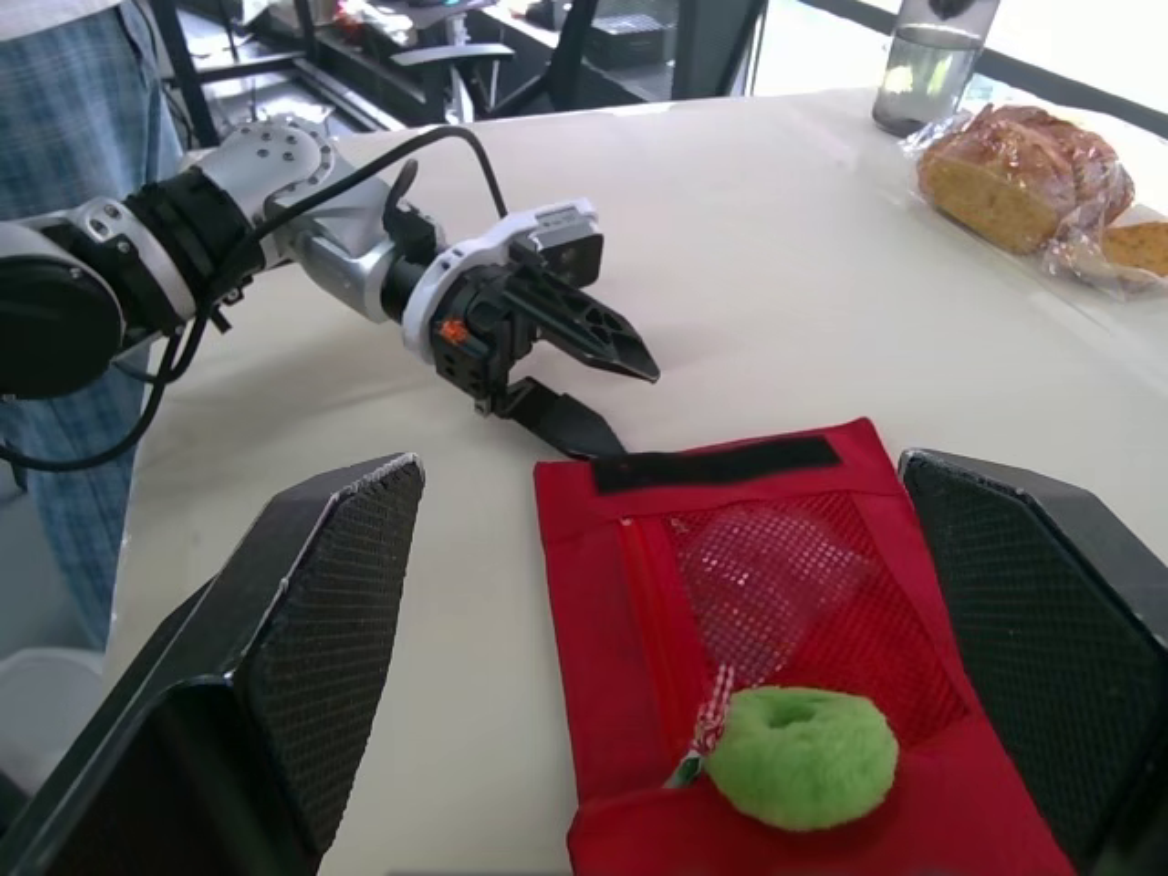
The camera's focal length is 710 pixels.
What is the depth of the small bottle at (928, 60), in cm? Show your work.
True size ≈ 7.7 cm
Edge pixels: (892, 47), (970, 76)
Size in the image = sqrt((970 - 892)^2 + (76 - 47)^2) = 83 px
Distance = focal length * true size / size in the image = 710 * 7.7 / 83 = 65.9 cm
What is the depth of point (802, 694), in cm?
23.2
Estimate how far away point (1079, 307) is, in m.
0.482
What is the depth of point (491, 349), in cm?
33.8
